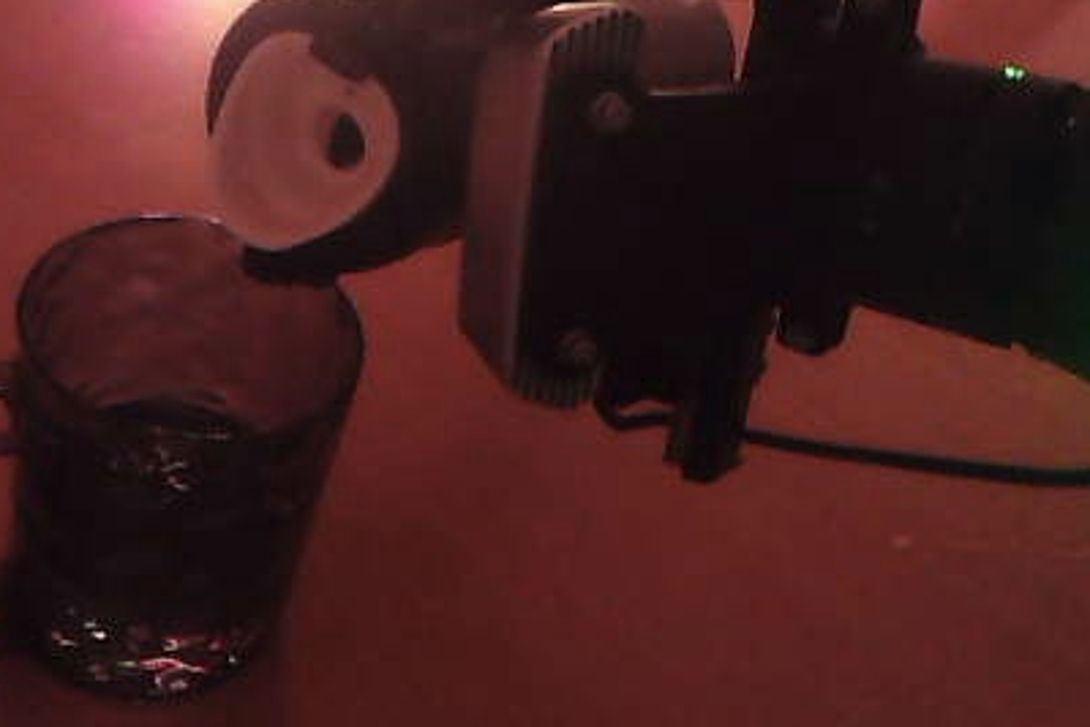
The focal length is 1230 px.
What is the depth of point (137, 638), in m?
0.285
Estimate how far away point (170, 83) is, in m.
0.515
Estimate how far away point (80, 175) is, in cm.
45.3
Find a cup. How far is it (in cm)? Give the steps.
Pixel: (173, 390)
Edges: (37, 651), (173, 217)
Apparent size = √((173 - 37)² + (651 - 217)²) = 455 px
True size ≈ 10.8 cm
Depth = focal length × true size / apparent size = 1230 × 10.8 / 455 = 29.2 cm
